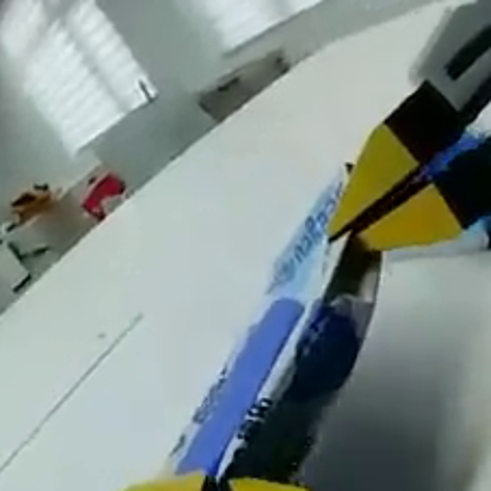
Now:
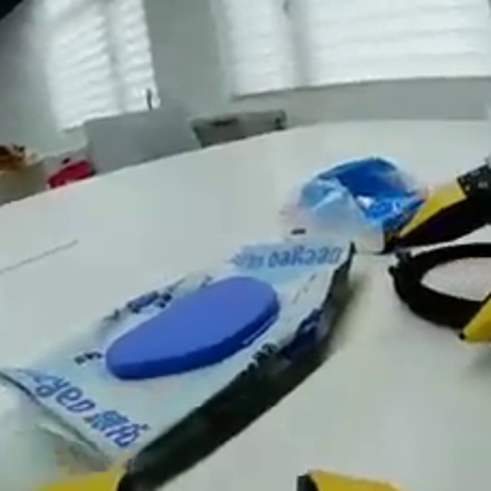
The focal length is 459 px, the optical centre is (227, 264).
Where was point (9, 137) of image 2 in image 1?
[29, 181]
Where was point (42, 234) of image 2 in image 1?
[96, 311]
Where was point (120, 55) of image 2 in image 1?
[97, 61]
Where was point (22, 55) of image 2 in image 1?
[6, 100]
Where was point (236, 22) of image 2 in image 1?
out of view
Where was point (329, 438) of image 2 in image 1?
out of view
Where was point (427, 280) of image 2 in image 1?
out of view
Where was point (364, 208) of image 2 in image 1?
hidden
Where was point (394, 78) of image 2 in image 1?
out of view
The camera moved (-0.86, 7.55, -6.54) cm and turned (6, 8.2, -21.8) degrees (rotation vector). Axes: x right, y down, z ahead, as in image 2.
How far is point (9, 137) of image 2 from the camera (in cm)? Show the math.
Same point in image 1: (29, 181)
Lens distortion: too large to triangulate
Depth ≈ 506.7 cm
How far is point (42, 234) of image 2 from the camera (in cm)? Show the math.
Same point in image 1: (96, 311)
Lens distortion: too large to triangulate
Depth ≈ 58.7 cm
